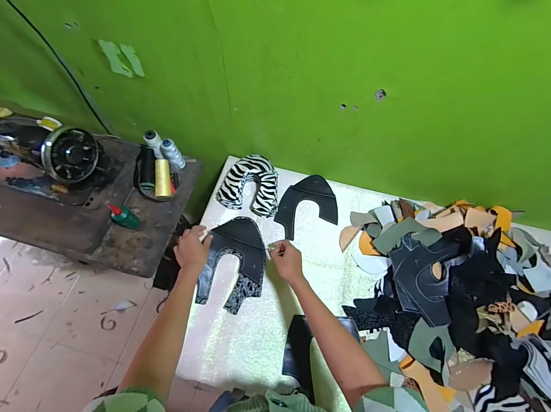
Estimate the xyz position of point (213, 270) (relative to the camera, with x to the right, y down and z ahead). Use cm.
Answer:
(-16.3, 16.8, 65.2)

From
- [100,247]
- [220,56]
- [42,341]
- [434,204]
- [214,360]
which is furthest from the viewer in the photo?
[42,341]

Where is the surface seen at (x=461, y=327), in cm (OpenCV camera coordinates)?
(44.7, 29.3, 60.2)

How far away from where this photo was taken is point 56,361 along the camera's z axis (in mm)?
1184

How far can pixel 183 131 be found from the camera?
0.814 m

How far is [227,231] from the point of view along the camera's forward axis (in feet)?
2.202

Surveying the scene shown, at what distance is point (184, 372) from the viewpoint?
0.578 meters

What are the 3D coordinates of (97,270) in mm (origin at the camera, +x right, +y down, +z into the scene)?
(-968, 353, 1360)

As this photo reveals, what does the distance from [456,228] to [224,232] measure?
605mm

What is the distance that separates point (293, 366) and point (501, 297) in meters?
0.508

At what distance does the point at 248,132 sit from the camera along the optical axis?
2.287 feet

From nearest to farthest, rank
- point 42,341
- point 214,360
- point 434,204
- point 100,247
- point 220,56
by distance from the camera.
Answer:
point 220,56
point 214,360
point 100,247
point 434,204
point 42,341

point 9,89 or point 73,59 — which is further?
point 9,89

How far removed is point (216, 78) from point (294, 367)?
0.688 m

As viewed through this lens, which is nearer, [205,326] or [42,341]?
[205,326]

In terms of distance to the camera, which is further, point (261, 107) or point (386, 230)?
point (386, 230)

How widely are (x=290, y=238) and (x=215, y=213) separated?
23.2 cm

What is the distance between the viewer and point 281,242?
648 mm

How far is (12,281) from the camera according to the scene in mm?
1323

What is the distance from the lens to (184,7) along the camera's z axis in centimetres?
44.7

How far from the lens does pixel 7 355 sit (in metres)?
1.175

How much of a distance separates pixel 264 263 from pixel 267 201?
17.3 centimetres

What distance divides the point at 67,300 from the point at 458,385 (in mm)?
1671
